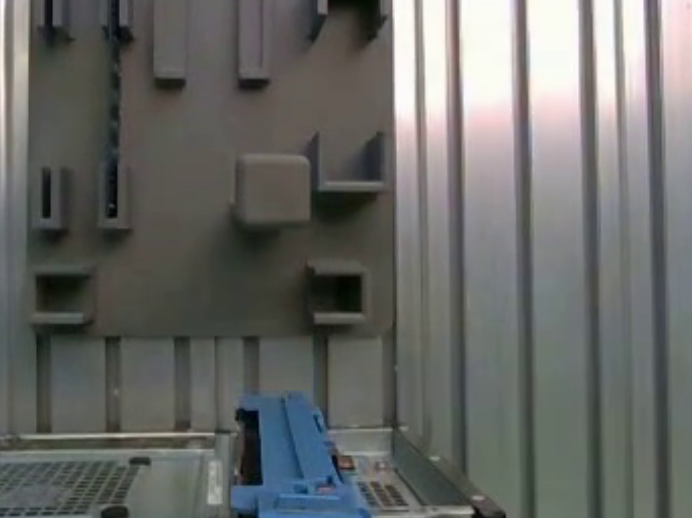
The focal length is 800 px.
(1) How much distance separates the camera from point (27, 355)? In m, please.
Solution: 0.436
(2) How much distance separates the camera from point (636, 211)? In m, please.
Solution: 0.488
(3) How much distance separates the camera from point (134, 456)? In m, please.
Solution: 0.378
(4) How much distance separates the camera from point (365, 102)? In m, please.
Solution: 0.459
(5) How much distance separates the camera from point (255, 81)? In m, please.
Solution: 0.443
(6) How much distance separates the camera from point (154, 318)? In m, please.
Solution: 0.442
